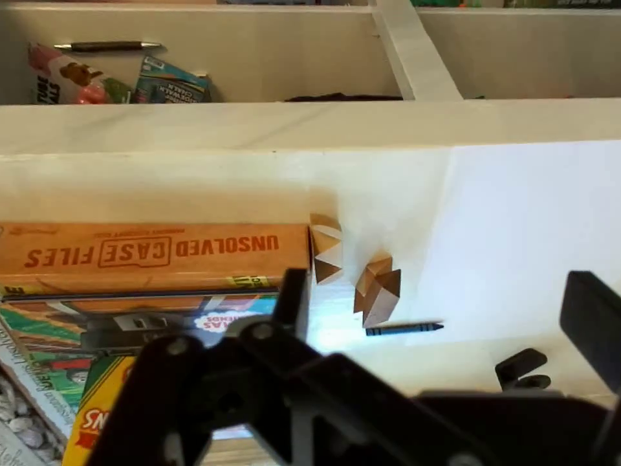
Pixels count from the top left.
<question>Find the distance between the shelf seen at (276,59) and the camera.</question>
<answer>~69.8cm.</answer>
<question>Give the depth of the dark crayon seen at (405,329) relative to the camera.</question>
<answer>~50.9cm.</answer>
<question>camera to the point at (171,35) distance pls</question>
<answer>~66.7cm.</answer>
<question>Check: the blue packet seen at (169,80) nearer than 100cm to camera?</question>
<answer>Yes.</answer>
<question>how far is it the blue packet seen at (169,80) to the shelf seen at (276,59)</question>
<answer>~15.3cm.</answer>
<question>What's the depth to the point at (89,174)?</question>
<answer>~34.0cm.</answer>
